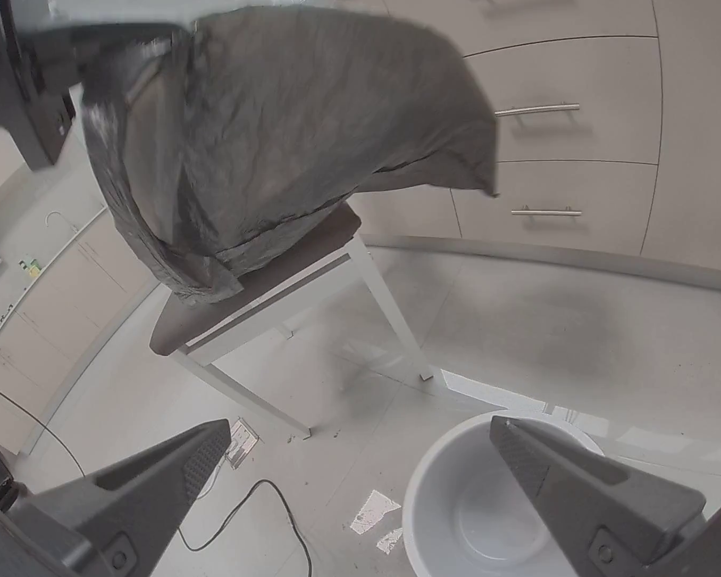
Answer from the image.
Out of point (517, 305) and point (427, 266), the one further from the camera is point (427, 266).
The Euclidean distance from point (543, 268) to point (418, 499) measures 681 millimeters.
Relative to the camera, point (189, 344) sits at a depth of 391 millimeters.
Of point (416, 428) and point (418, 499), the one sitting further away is point (416, 428).
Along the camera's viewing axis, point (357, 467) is 535 millimeters out.
